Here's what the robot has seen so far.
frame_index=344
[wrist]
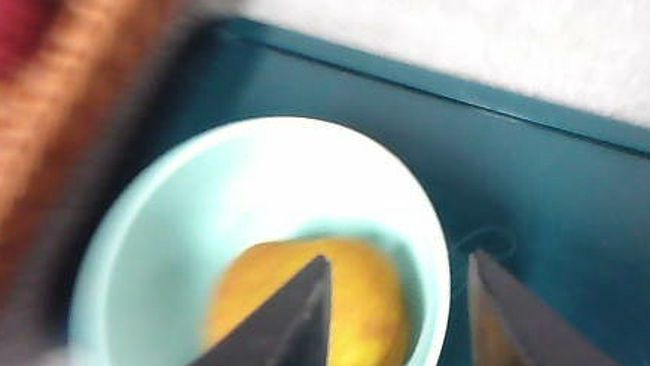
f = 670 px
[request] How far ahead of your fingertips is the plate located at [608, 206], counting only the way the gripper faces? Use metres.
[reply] Approx. 0.127 metres
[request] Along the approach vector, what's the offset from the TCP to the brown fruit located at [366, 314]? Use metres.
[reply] Approx. 0.079 metres
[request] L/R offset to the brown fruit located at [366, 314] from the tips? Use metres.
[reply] Left 0.011 metres
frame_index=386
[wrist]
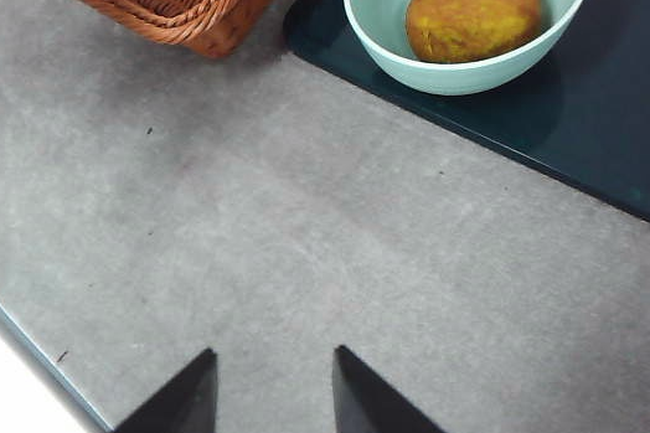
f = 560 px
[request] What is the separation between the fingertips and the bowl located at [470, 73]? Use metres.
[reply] Approx. 0.205 metres
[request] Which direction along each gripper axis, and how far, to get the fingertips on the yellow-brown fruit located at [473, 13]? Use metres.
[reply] Right 0.101 metres; up 0.072 metres; forward 0.201 metres
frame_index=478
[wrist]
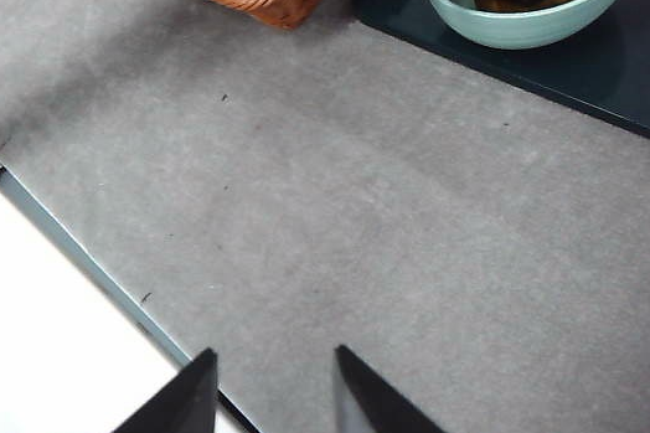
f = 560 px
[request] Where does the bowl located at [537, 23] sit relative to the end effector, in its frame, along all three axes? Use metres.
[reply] Right 0.136 metres; up 0.067 metres; forward 0.203 metres
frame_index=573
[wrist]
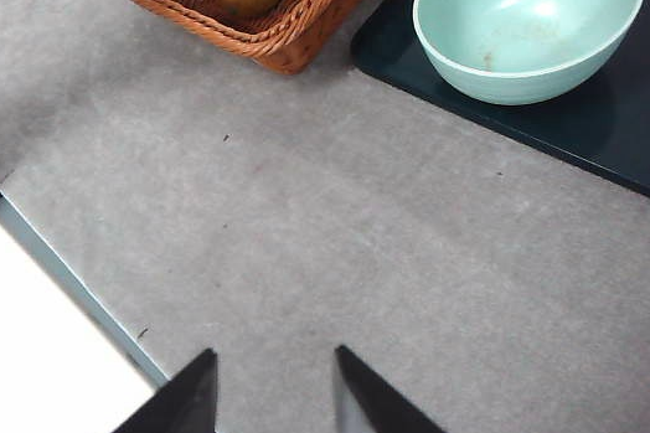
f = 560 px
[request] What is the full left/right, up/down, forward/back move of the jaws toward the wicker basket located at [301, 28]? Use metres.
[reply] Right 0.019 metres; up 0.063 metres; forward 0.288 metres
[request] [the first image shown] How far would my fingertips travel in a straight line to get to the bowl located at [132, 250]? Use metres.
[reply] Approx. 0.149 metres
